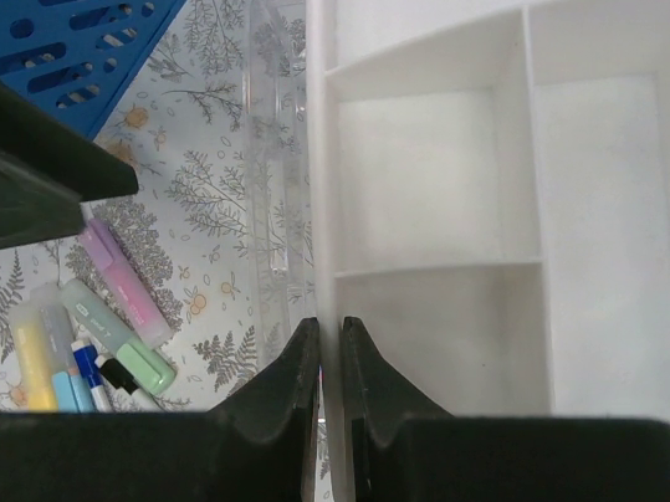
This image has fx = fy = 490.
Input: In this picture, how far from the camera is the surface at x=395, y=162 (mm)? A rough figure will do.
Output: 163 mm
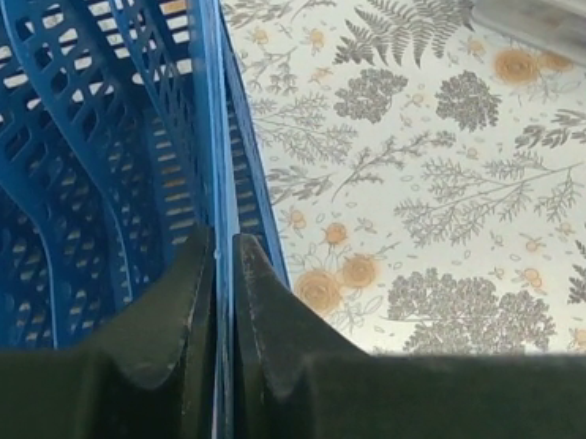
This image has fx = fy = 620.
Input: In this picture, how far from the camera is the surface at x=534, y=82 (mm)? A rough figure will do.
Output: 594 mm
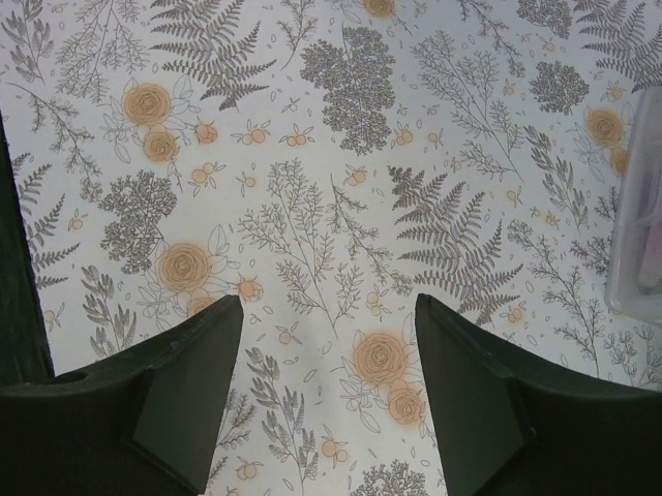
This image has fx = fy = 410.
Input: In this picture, how far from the camera is the surface at x=450, y=227 (mm)? A rough figure will do.
Output: 352 mm
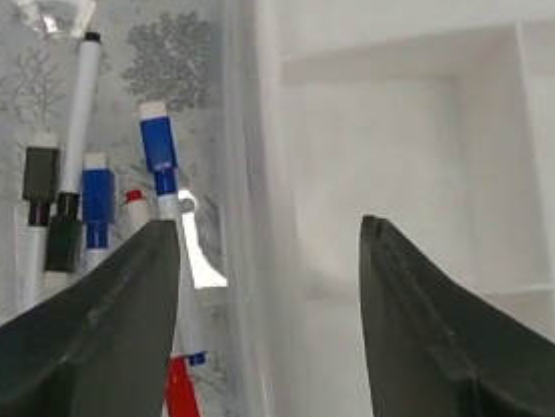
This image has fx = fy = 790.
Input: In this picture, how far from the camera is the surface at x=519, y=271 (mm)? A rough figure will do.
Output: 196 mm
